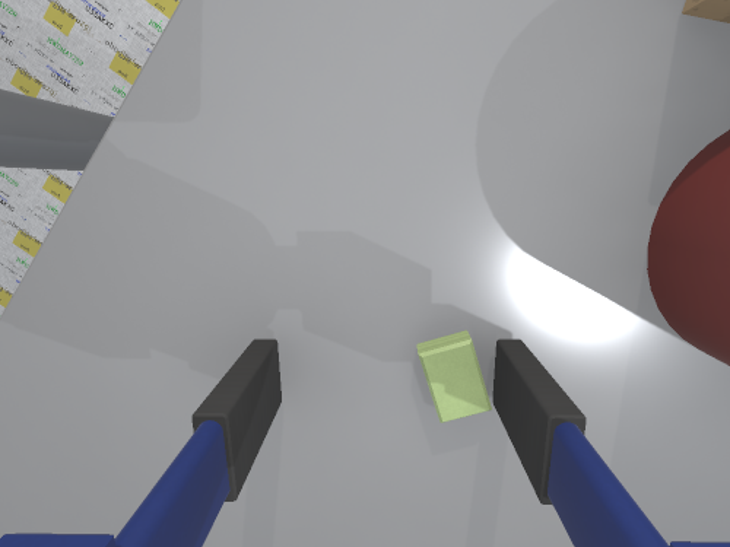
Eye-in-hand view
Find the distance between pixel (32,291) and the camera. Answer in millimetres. 126 mm from the camera.
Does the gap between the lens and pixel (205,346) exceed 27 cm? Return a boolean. false
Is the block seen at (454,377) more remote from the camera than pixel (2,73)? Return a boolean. false
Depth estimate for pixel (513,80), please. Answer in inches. Roughly 3.9 in from the viewpoint.
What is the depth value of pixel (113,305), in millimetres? Pixel (113,305) sits about 125 mm away.
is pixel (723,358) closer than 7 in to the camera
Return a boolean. true
